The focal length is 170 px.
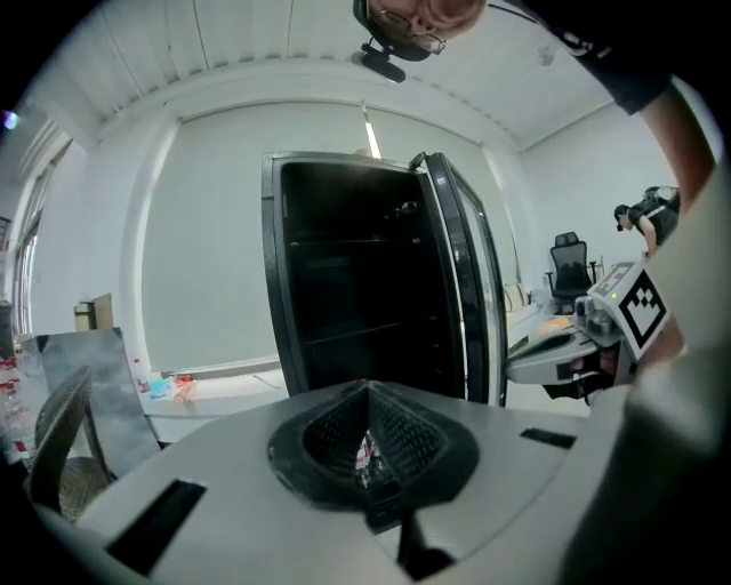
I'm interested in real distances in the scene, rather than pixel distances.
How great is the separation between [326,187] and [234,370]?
1.19 m

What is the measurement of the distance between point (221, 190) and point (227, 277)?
62.4 centimetres

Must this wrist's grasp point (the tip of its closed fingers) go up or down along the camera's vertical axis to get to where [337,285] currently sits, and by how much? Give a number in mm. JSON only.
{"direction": "up", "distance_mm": 74}

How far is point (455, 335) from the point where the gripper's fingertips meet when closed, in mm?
338

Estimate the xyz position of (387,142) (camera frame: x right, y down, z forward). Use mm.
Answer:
(203, -1410, 1286)

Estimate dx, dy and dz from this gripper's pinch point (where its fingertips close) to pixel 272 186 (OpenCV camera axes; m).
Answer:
(-0.177, -0.248, 0.151)

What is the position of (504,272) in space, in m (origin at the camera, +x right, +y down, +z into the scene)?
(1.588, -0.250, 1.663)

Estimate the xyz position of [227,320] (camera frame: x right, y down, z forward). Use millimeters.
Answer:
(-820, 156, 860)

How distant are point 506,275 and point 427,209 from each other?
6.448 feet

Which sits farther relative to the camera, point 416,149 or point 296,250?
point 416,149

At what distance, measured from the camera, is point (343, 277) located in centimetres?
38.7

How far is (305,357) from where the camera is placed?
0.875 feet

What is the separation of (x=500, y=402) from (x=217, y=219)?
5.826 ft

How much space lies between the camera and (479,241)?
1.866 feet

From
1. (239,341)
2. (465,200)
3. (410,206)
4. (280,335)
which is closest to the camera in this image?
(280,335)

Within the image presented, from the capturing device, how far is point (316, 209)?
359 millimetres

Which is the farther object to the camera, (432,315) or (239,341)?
(239,341)

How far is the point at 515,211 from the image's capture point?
5.635ft

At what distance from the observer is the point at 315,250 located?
36.9 centimetres

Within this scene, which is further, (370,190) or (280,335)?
(370,190)

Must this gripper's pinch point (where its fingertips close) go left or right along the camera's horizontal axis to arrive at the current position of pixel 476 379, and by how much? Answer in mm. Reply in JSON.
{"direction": "right", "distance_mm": 250}

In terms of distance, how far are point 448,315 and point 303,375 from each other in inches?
13.08

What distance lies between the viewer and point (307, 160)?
0.29 metres

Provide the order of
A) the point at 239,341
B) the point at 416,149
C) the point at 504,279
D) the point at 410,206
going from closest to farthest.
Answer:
the point at 410,206 < the point at 239,341 < the point at 416,149 < the point at 504,279

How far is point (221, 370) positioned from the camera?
34.15 inches

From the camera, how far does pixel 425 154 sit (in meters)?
0.35

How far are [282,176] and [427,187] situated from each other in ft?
1.10
